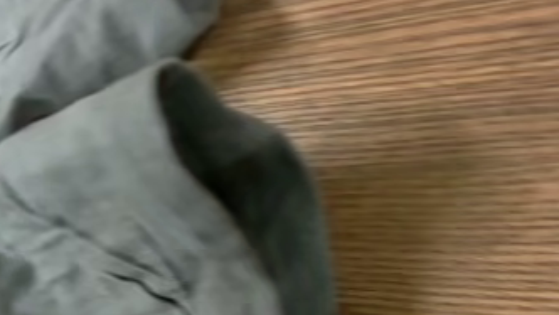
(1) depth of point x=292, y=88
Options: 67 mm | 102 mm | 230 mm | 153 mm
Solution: 153 mm
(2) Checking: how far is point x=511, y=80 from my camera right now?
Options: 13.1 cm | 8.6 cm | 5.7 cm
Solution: 13.1 cm
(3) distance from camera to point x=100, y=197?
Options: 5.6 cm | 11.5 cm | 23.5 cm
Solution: 11.5 cm
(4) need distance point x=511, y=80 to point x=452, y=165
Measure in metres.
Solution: 0.024 m.
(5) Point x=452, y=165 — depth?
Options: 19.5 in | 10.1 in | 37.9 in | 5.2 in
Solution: 5.2 in
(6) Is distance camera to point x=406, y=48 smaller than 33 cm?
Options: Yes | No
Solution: Yes
